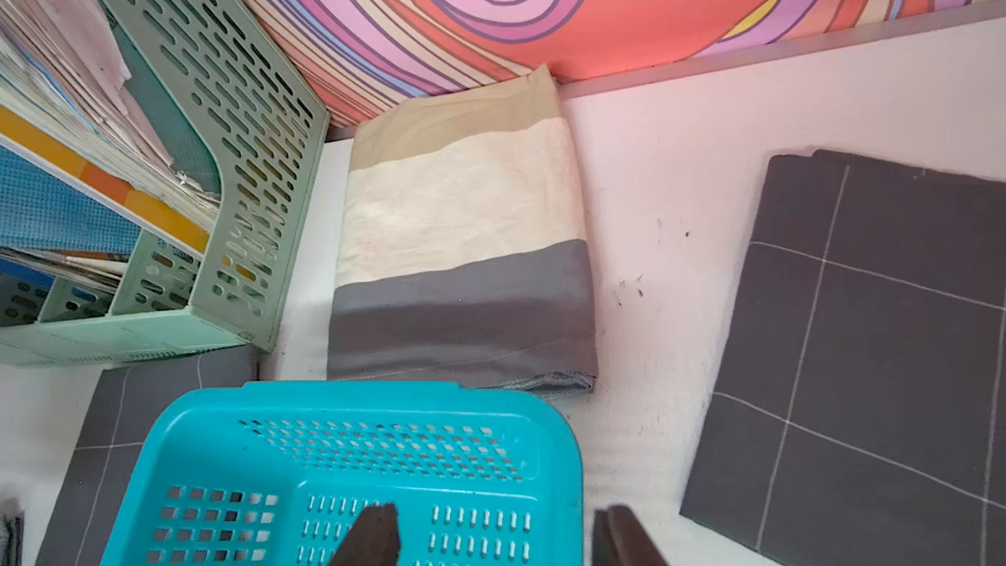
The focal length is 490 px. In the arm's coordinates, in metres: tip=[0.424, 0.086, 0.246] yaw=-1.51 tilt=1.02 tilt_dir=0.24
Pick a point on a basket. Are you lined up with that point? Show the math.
Basket: at (357, 406)
Going straight down, the gripper lands at: (617, 554)
Error right in the image ≈ -0.124 m
Error up in the image ≈ 0.064 m
Image right, in the arm's axes = (cos(yaw), sin(yaw)) = (cos(-1.51), sin(-1.51)) = (0.061, -0.998)
Image up, in the arm's axes = (-sin(yaw), cos(yaw)) = (0.998, 0.061)
Move = error right × image right + error up × image up = -0.124 × (0.061, -0.998) + 0.064 × (0.998, 0.061) = (0.056, 0.128) m
New position = tip + move = (0.424, 0.086) + (0.056, 0.128) = (0.480, 0.214) m
Length of the move = √(0.056² + 0.128²) = 0.140 m
Lined up (within 0.02 m)? 0.140 ≥ 0.02, so no
